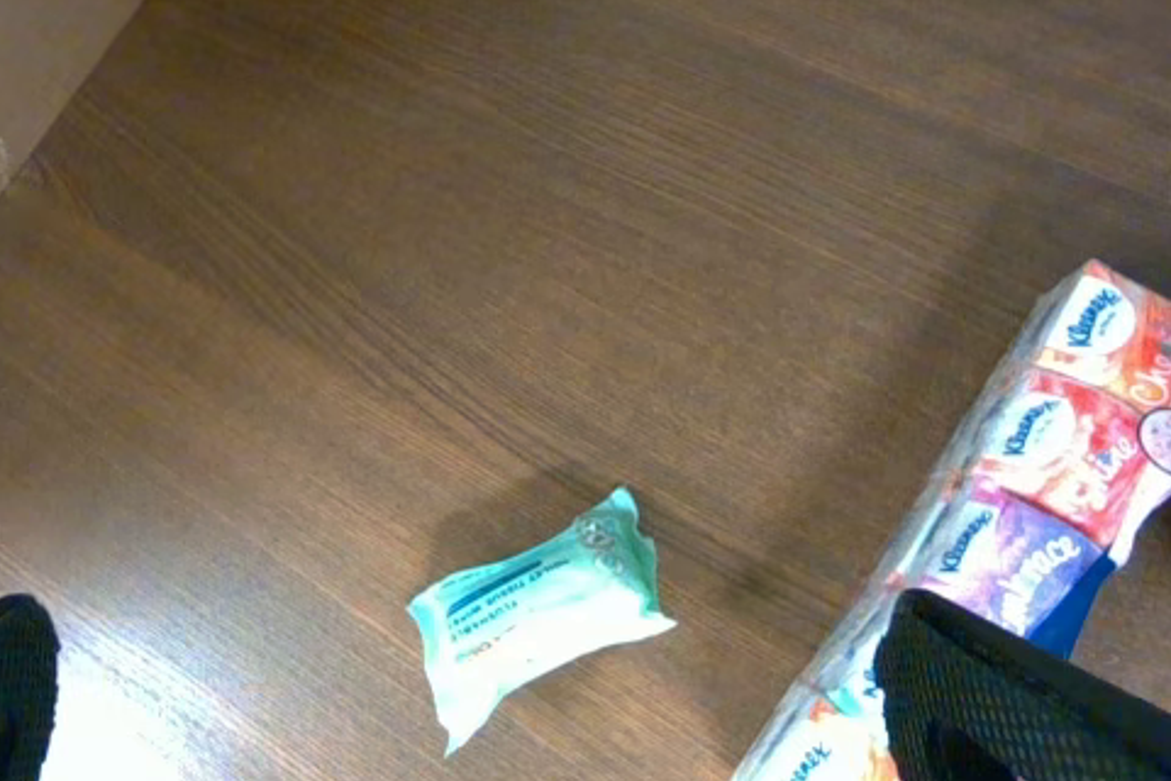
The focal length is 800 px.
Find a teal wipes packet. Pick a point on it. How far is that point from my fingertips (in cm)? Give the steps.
Where the fingertips would meet: pixel (491, 639), depth ≈ 9.5 cm
Teal wipes packet: pixel (528, 611), depth ≈ 34.4 cm
Forward = object depth − fingertip depth = 34.4 − 9.5 = 24.9 cm
Right of the fingertips ≈ 1.3 cm
Down from the fingertips ≈ 7.6 cm
Total distance = √(forward² + right² + down²) = √(24.9² + 1.3² + 7.6²) = 26.1 cm
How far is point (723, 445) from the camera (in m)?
0.388
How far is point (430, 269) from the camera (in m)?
0.445
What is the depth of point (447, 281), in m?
0.441
